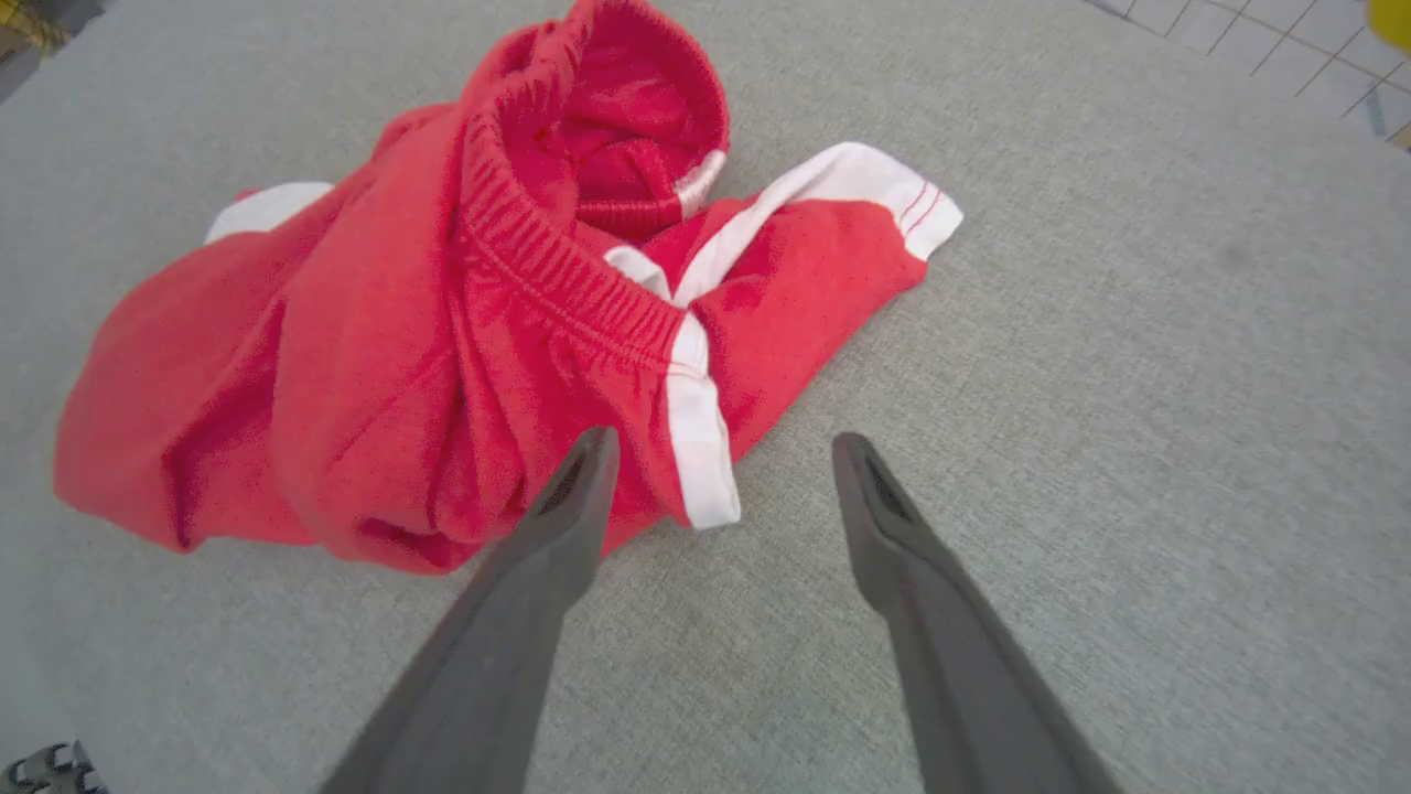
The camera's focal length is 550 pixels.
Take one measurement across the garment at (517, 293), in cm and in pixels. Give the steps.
Actual size ≈ 15.5 cm
Edges: (325, 546), (701, 52)
Size in pixels = sqrt((701 - 325)^2 + (546 - 52)^2) = 621 px
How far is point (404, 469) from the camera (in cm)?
10.9
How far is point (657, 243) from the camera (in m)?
0.160
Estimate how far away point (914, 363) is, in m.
0.160
